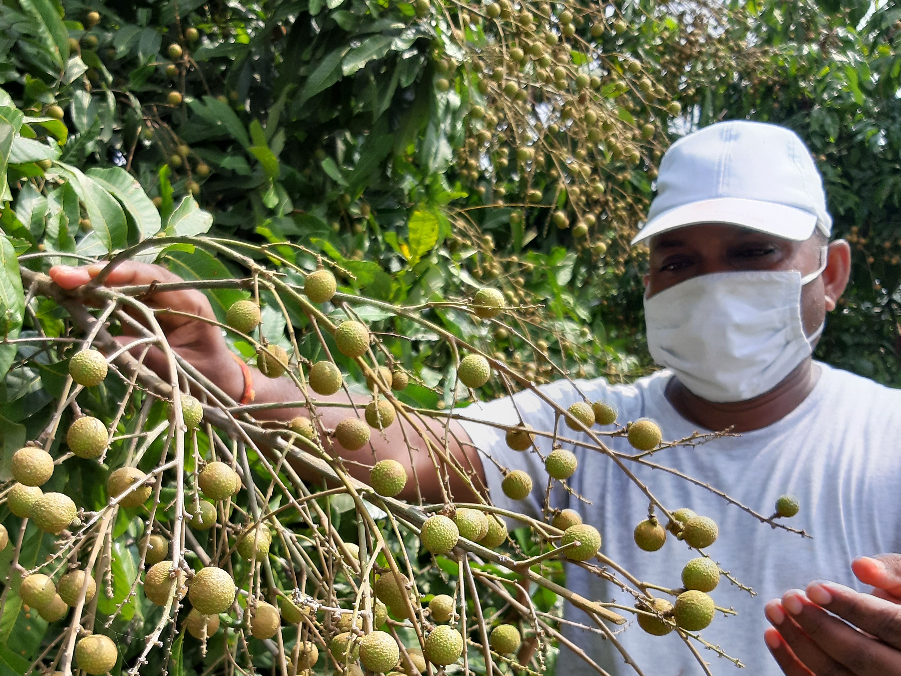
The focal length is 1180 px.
Could you estimate how far the white face mask is from the camera (cm)? Just the number.
Answer: 118.2
Distance of the white baseball cap from the lens (cm)? Just the number.
Answer: 118.3
Estimate the distance between the camera and point 752,318. Use cm. Just the number.
Answer: 118.1
